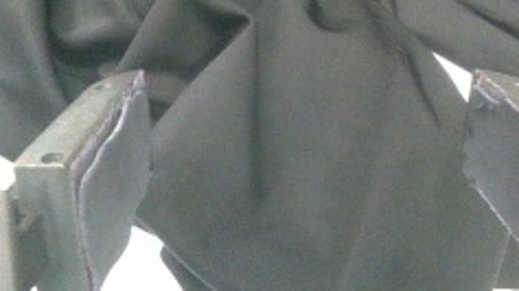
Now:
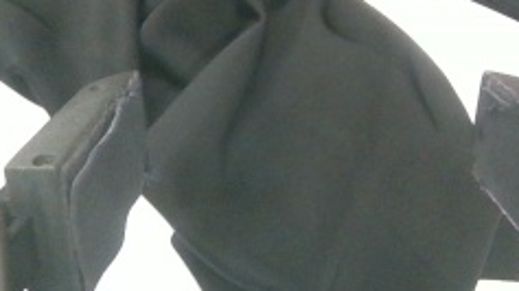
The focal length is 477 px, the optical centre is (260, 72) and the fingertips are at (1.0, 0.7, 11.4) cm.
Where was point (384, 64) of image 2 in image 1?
[382, 60]
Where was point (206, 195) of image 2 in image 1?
[202, 202]
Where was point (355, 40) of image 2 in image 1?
[347, 41]
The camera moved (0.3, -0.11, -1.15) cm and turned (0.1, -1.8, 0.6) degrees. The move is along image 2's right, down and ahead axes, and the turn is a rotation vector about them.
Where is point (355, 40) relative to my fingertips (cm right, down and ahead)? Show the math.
Match in image 1: (347, 41)
Lens distortion: small
Corrected for the turn = (347, 41) rotated by (-0.1, 1.8, -0.6) degrees = (362, 41)
Parallax in x = 362 − 355 = 7 px, too small to triangulate
Estimated depth ≈ 18.5 cm
Right of the camera = (x − centre x) × depth ÷ focal length = (355 − 260) × 18.5 ÷ 477 = 3.7 cm
Down from the camera = (y − centre y) × depth ÷ focal length = (40 − 72) × 18.5 ÷ 477 = -1.2 cm
Offset = (right, down, depth) − fingertips = (3.7, -1.2, 18.5) − (1.0, 0.7, 11.4) = (2.7, -1.9, 7.1) cm
Between the fingers? no
